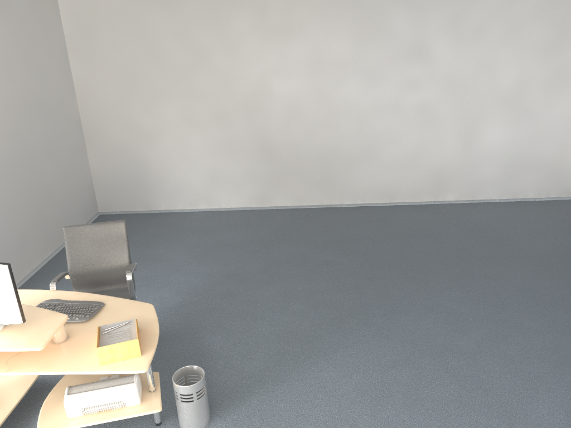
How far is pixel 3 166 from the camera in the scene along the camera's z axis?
5.13 meters

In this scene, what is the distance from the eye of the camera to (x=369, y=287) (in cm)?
490

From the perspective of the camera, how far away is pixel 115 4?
6.33 m

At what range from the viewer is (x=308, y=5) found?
6.23 m

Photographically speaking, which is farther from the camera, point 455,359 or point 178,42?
point 178,42

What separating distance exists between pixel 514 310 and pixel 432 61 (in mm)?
3481

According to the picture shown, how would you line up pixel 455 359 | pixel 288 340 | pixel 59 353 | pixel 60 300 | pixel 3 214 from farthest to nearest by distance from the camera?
1. pixel 3 214
2. pixel 288 340
3. pixel 455 359
4. pixel 60 300
5. pixel 59 353

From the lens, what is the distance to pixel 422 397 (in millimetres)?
3434

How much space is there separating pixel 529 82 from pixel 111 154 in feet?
18.9

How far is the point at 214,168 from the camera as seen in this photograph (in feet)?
23.1

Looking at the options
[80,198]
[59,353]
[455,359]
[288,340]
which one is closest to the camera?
[59,353]

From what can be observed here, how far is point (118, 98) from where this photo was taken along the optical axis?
22.1 feet

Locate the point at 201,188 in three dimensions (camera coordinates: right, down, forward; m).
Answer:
(-1.22, -0.37, 7.16)

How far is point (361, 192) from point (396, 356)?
351 centimetres

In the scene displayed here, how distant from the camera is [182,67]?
6.57m

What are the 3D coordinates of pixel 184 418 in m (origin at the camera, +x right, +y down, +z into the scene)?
(-0.65, 1.33, 3.21)

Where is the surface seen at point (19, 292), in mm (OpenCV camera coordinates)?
(-1955, 575, 3631)

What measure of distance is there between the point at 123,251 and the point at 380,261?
276cm

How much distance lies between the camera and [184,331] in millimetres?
4347

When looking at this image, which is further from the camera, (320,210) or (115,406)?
(320,210)

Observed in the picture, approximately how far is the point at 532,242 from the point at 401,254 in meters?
1.55

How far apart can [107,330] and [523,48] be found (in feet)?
19.6

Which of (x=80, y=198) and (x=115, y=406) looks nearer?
(x=115, y=406)
